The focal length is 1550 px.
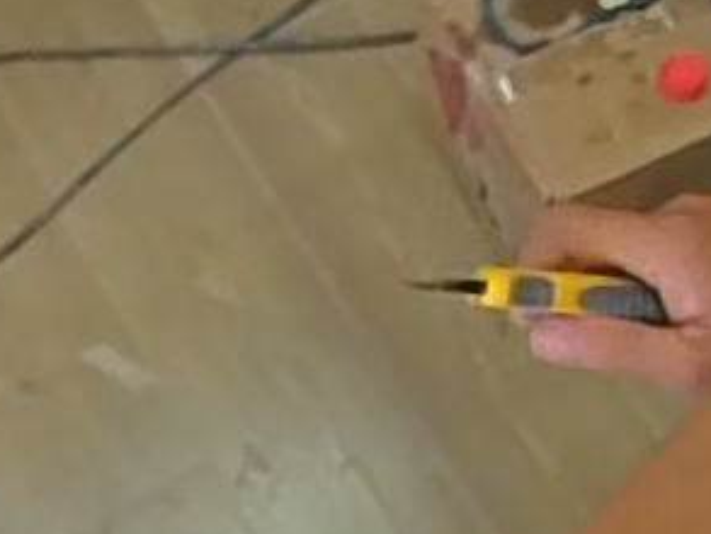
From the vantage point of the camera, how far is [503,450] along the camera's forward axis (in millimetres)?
1596

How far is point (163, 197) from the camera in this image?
1690mm

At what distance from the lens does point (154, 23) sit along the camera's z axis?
1797 mm

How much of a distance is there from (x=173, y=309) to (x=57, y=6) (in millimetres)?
416

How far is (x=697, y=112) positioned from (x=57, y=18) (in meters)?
0.768

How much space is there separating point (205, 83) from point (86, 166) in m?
0.166

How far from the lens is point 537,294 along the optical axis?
558mm

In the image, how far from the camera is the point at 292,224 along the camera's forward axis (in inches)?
66.80

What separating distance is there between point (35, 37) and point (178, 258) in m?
0.336

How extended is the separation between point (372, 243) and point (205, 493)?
1.069 ft

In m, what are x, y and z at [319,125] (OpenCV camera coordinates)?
(-0.041, -0.159, 1.731)

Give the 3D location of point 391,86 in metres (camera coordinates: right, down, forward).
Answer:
(0.041, -0.205, 1.747)

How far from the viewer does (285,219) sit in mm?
1698

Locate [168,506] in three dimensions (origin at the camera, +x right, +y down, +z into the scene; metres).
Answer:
(-0.192, 0.245, 1.592)

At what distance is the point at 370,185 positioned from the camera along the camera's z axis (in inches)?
67.50

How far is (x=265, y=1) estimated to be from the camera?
5.973 ft

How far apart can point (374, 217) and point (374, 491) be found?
0.312 m

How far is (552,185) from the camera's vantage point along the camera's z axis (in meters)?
1.393
